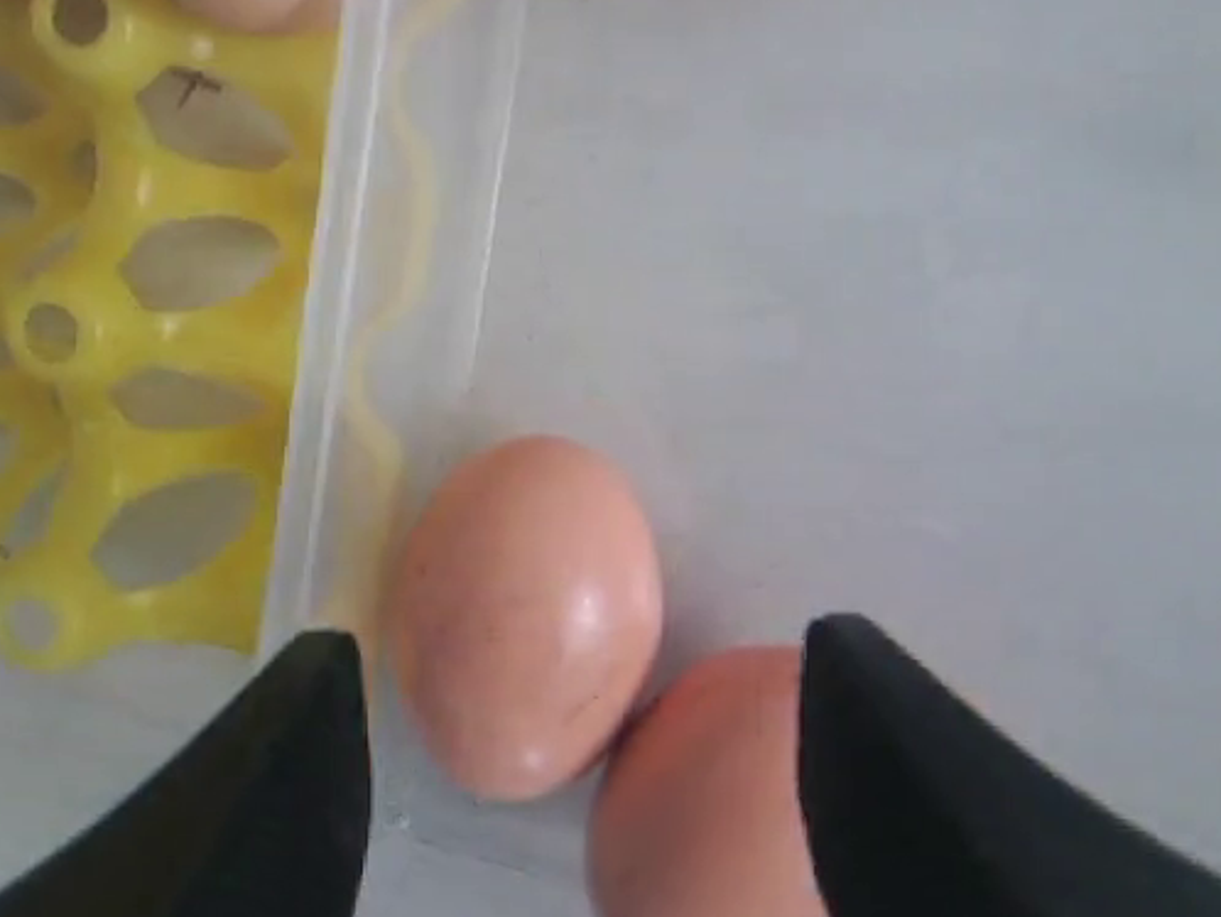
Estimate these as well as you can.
In the real world, how wide is the brown egg at column 523, row 619?
Roughly 4.4 centimetres.
